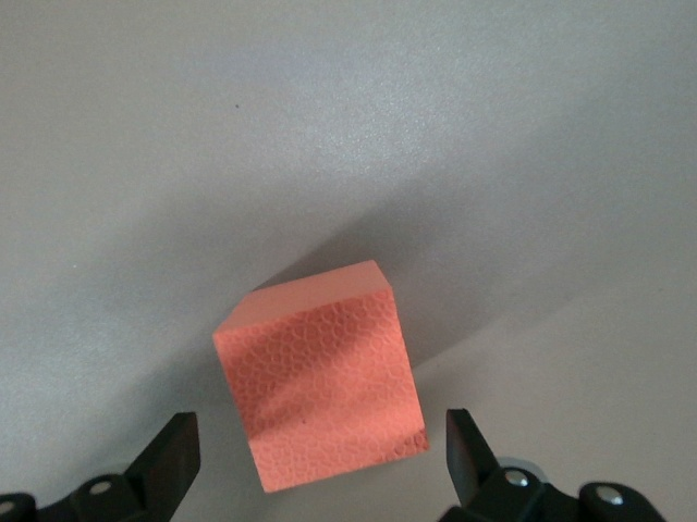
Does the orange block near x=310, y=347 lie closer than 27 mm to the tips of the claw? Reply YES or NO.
NO
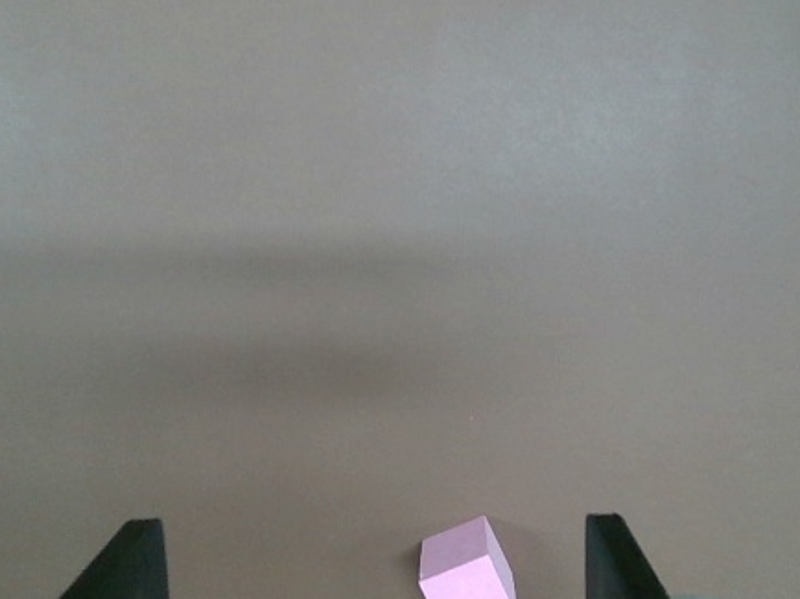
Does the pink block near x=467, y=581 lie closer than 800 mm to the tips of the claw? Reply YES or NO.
YES
